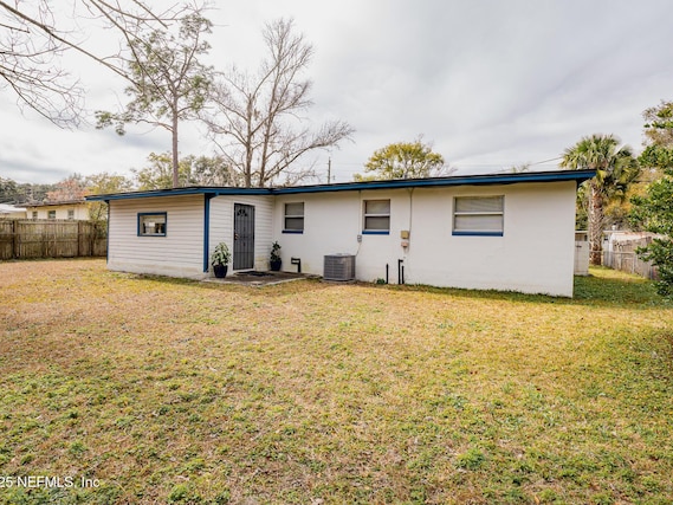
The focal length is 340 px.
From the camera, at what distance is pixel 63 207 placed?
2330 centimetres

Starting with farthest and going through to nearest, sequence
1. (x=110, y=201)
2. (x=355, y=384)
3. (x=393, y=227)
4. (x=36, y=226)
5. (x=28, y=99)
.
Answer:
(x=36, y=226)
(x=110, y=201)
(x=393, y=227)
(x=28, y=99)
(x=355, y=384)

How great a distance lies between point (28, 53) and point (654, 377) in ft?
24.2

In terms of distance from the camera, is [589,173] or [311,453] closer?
[311,453]

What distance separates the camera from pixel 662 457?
2.09 metres

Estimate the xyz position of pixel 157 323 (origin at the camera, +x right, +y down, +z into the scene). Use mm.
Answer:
(-2679, 1069, 5241)

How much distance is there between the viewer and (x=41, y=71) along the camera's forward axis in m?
4.00

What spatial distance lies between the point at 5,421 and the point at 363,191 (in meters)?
8.47

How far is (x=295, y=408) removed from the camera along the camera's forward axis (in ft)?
9.01

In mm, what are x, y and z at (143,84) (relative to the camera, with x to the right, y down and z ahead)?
(-2471, -2162, 4483)

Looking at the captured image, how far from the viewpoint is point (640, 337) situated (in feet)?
14.8

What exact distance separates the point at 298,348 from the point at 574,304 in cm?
593

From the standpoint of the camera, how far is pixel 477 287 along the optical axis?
8436 millimetres

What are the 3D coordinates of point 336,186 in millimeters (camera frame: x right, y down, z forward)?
(20, -1906, 9825)

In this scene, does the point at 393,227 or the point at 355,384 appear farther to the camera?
the point at 393,227

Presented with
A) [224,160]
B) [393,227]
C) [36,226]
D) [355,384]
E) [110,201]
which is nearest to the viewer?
[355,384]

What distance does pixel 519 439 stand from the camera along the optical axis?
231 cm

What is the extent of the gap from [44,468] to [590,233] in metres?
20.8

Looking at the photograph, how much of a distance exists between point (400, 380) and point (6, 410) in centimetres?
320

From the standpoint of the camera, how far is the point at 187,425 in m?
2.53

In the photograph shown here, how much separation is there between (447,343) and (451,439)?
6.94 ft

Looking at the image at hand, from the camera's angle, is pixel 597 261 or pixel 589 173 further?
pixel 597 261

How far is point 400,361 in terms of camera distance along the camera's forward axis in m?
3.75
